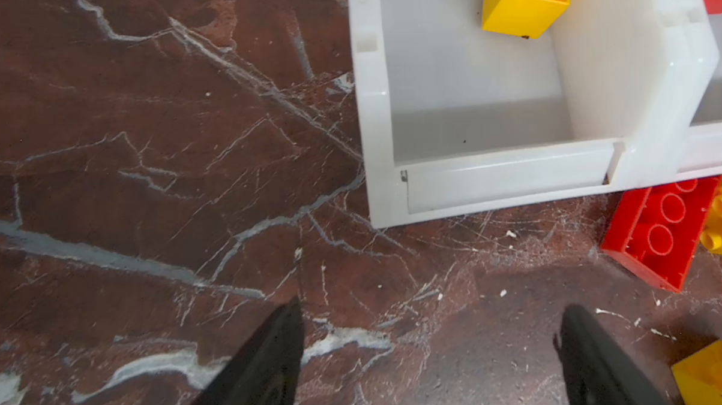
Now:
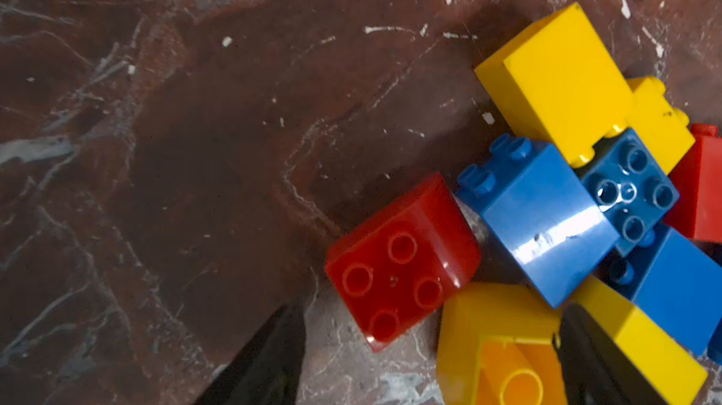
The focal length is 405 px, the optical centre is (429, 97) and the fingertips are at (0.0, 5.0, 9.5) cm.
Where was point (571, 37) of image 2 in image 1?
out of view
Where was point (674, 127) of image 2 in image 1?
out of view
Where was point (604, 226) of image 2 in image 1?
out of view
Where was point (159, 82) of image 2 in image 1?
[455, 311]
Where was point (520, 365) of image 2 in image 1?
out of view
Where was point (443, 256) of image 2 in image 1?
out of view
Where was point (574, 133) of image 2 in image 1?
out of view
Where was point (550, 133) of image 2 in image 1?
out of view
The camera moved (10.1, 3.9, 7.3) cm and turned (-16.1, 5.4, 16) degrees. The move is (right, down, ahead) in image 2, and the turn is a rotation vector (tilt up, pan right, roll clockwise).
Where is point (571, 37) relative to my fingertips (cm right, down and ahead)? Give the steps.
In image 1: out of view, so can't triangulate
Depth by eye ~ 13.1 cm
Right of the camera = (x - centre x) * depth / focal length = (571 - 429) * 13.1 / 405 = 4.6 cm
Down from the camera = (y - centre y) * depth / focal length = (37 - 97) * 13.1 / 405 = -1.9 cm
From the fingertips = (right, down, depth) - fingertips = (4.6, -1.9, 13.1) - (0.0, 5.0, 9.5) = (4.6, -6.9, 3.6) cm
Between the fingers? no
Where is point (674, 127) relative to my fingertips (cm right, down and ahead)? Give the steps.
In image 1: out of view, so can't triangulate
Depth by eye ~ 15.5 cm
Right of the camera = (x - centre x) * depth / focal length = (674 - 429) * 15.5 / 405 = 9.4 cm
Down from the camera = (y - centre y) * depth / focal length = (127 - 97) * 15.5 / 405 = 1.1 cm
From the fingertips = (right, down, depth) - fingertips = (9.4, 1.1, 15.5) - (0.0, 5.0, 9.5) = (9.4, -3.9, 6.0) cm
Between the fingers? no
